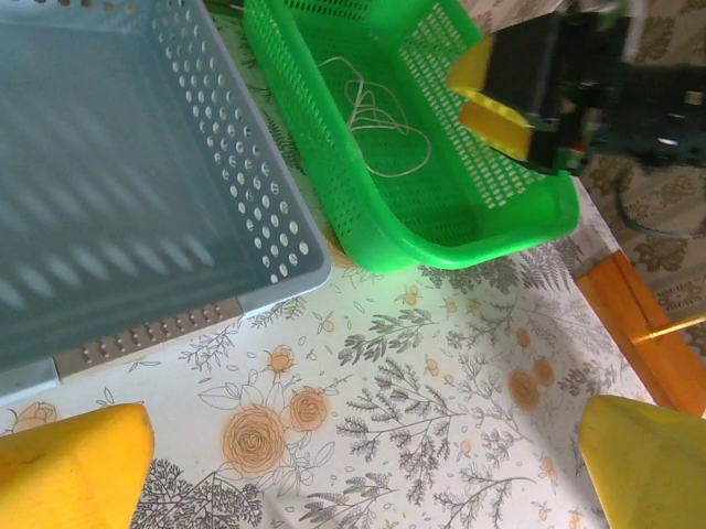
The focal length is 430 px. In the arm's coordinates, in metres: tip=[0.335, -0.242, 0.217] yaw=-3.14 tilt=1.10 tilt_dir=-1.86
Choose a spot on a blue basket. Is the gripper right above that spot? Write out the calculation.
Blue basket: pixel (134, 187)
Spot straight below the gripper: (191, 493)
Offset right in the picture ≈ -0.077 m
Offset up in the picture ≈ 0.186 m
Picture right, in the arm's axes = (cos(yaw), sin(yaw)) = (cos(-3.14), sin(-3.14)) = (-1.000, -0.002)
Picture up, in the arm's axes = (-sin(yaw), cos(yaw)) = (0.002, -1.000)
Move = offset right × picture right + offset up × picture up = -0.077 × (-1.000, -0.002) + 0.186 × (0.002, -1.000) = (0.077, -0.186) m
New position = tip + move = (0.335, -0.242) + (0.077, -0.186) = (0.412, -0.428) m
Distance to move = √(0.077² + (-0.186)²) = 0.201 m
Lined up (within 0.02 m)? 0.201 ≥ 0.02, so no
